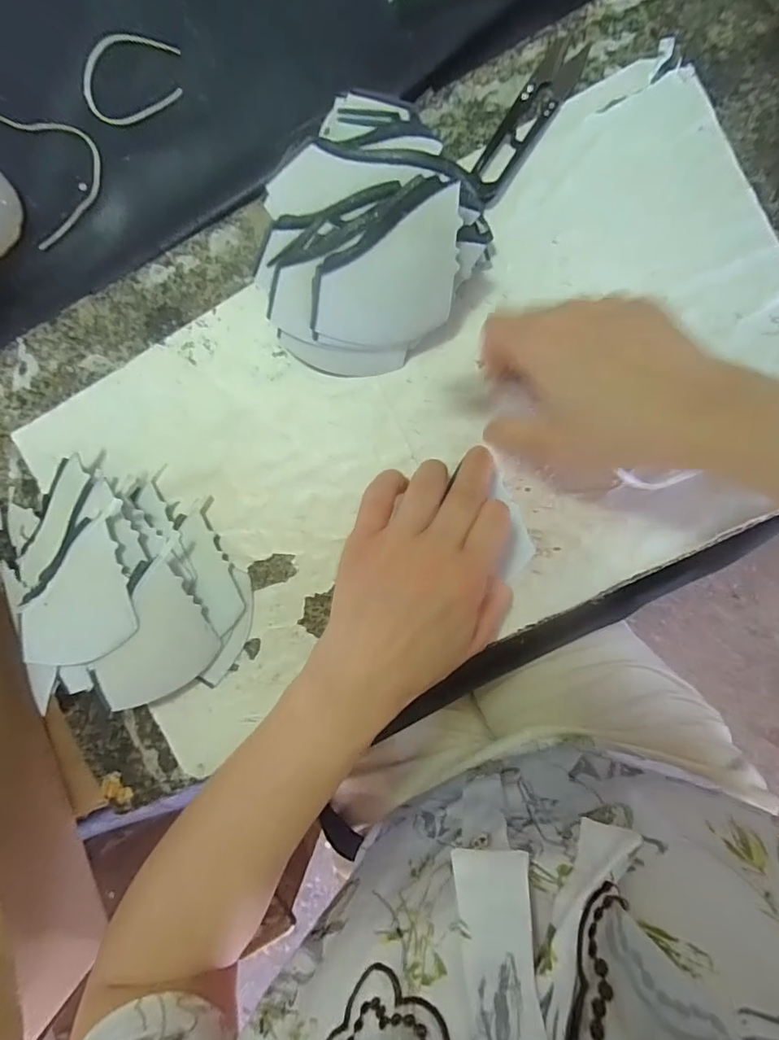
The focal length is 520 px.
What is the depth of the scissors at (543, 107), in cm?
29.2
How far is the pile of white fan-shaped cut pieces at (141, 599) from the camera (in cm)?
31.4
